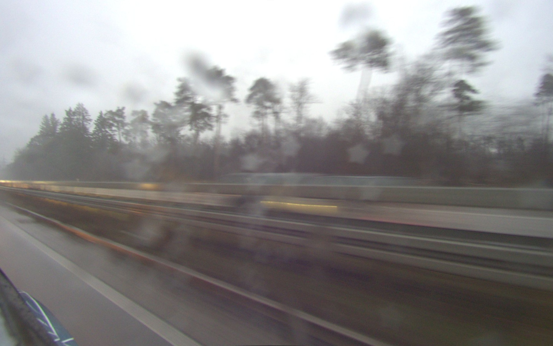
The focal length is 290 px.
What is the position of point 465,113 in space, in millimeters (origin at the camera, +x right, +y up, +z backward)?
(18682, 5499, -27736)

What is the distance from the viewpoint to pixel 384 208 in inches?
135

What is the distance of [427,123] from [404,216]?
1147 inches

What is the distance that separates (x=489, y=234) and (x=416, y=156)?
2472 centimetres

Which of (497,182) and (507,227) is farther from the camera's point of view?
(507,227)

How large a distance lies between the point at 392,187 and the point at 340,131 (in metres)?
30.5

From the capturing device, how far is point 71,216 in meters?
9.76

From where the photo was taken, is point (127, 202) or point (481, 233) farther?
point (127, 202)

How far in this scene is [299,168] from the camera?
423 centimetres

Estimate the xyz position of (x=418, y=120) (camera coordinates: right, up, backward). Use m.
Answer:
(14.56, 4.93, -28.61)

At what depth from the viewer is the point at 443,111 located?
27399 mm

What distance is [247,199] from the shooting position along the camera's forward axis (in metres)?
4.82

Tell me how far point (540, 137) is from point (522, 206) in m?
28.3

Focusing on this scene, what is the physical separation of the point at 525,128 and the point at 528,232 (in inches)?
1056

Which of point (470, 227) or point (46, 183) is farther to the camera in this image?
point (46, 183)

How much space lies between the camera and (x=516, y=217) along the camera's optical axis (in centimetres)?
274

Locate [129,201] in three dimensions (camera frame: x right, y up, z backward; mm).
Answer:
(-4206, -845, -8448)

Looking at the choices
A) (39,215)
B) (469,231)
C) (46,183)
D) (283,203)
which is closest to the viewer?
(469,231)

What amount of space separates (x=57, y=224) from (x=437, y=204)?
10.5 m

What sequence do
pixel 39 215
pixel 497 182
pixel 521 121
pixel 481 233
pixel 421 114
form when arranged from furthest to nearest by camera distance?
pixel 421 114
pixel 521 121
pixel 39 215
pixel 481 233
pixel 497 182

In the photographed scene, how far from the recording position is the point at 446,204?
3.00 metres

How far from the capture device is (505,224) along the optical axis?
3.00 meters

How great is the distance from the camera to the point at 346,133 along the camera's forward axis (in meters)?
32.3
